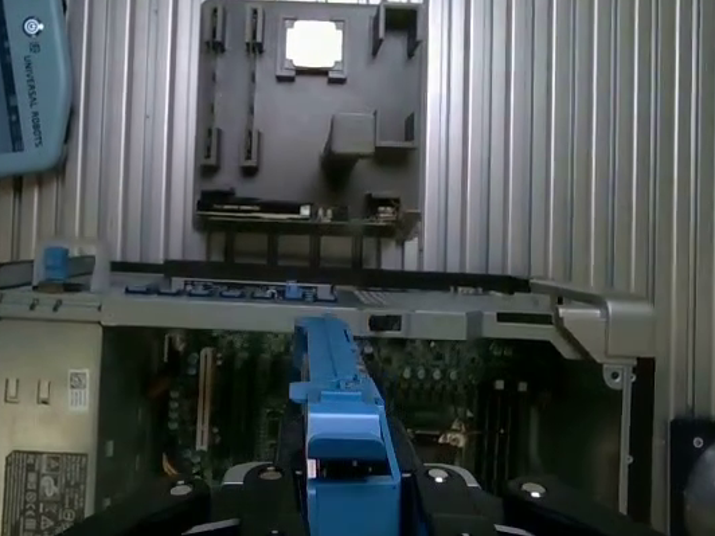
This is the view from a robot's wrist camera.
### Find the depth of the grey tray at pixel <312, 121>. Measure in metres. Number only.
0.481

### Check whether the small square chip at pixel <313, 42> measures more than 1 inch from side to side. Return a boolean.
true

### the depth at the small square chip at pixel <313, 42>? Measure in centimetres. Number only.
47.1

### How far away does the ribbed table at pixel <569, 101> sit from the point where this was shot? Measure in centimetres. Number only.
49.8

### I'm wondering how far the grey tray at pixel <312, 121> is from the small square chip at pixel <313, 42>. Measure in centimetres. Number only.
7.0

